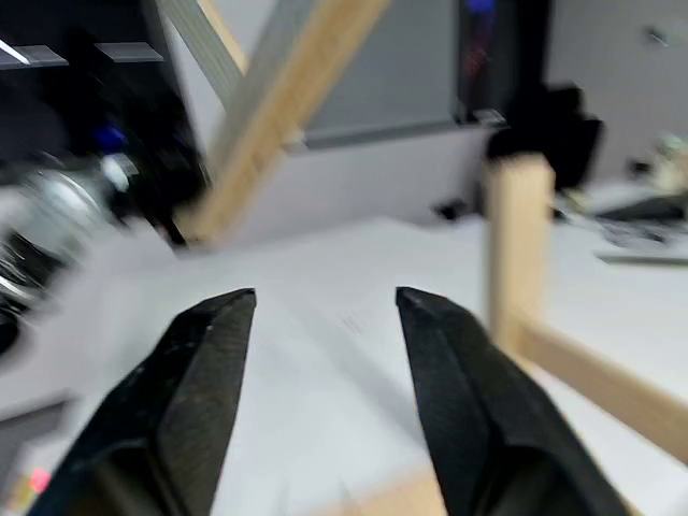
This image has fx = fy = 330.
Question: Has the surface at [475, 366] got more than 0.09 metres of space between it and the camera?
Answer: no

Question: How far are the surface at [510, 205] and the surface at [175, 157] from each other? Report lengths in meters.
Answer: 0.224 metres

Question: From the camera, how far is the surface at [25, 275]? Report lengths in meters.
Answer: 0.268 metres

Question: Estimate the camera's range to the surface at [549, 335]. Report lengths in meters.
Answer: 0.147 metres

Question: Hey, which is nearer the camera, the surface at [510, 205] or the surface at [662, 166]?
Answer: the surface at [510, 205]

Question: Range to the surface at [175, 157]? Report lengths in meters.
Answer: 0.239 metres

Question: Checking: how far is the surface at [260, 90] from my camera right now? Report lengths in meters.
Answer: 0.155 metres

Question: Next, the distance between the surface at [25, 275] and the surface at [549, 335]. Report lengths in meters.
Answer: 0.376 metres

